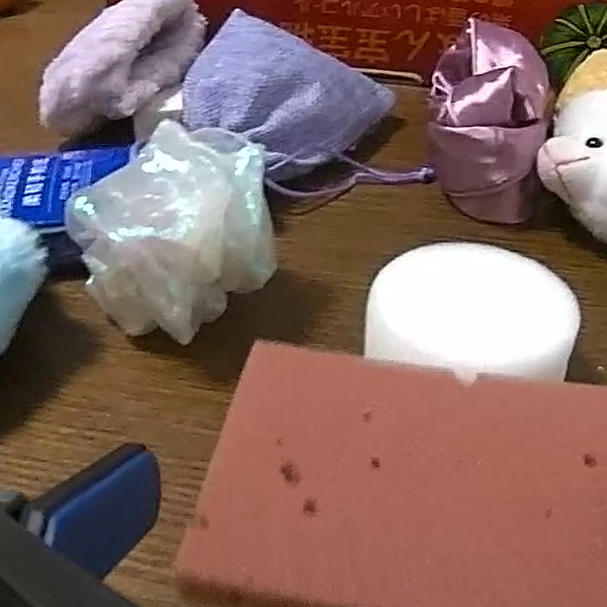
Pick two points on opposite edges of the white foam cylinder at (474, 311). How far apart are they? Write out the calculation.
Physical size ~ 6.0 cm
Opposite edges: (368, 288), (578, 334)
Size in the image = sqrt((578 - 368)**2 + (334 - 288)**2) = 215 px
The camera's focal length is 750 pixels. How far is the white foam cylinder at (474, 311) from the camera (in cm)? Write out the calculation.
Depth = focal length * physical size / size in the image = 750 * 6.0 / 215 = 20.9 cm
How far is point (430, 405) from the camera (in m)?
0.153
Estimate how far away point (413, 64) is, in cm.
41.9
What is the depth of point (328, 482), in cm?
13.3
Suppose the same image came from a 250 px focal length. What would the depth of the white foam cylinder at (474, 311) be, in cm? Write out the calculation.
Depth = focal length * physical size / size in the image = 250 * 6.0 / 215 = 7.0 cm
